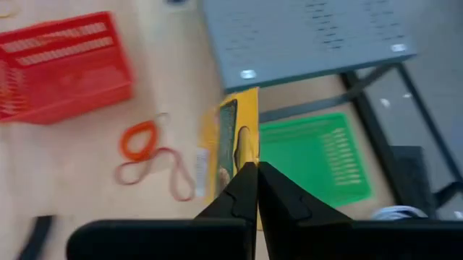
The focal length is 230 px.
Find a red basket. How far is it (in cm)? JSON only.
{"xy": [66, 75], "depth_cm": 33.4}
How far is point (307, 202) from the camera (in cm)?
6.7
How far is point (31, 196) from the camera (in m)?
0.287
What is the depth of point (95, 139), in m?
0.316
